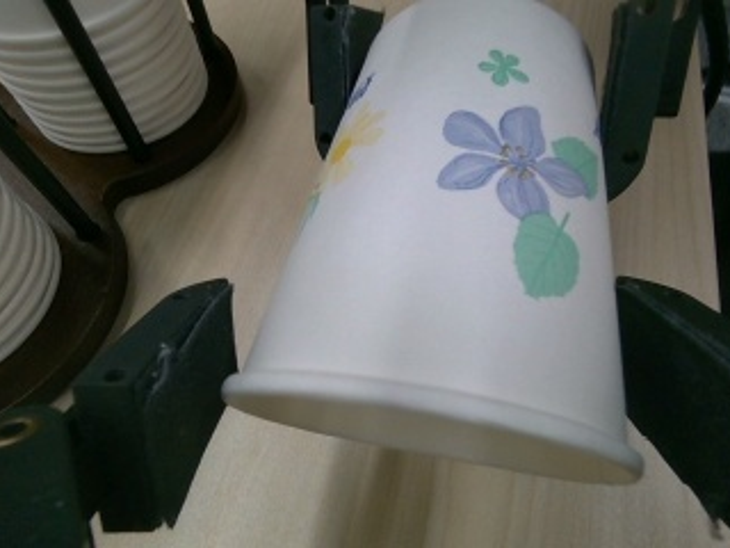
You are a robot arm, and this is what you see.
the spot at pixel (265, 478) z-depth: 14.9 cm
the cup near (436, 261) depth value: 6.0 cm
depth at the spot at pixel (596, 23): 25.9 cm
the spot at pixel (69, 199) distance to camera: 16.6 cm
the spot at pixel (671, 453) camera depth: 7.4 cm
